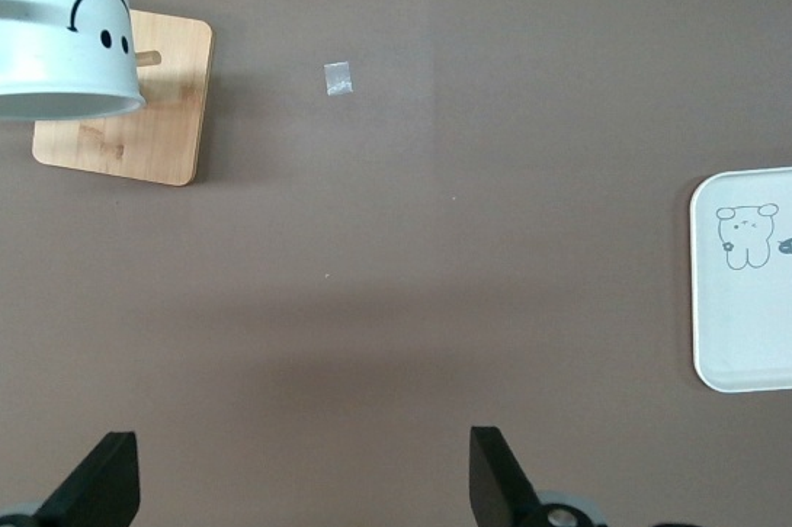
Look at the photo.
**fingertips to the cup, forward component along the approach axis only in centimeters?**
11.5 cm

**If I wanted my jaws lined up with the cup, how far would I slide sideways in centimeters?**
Left: 13.5 cm

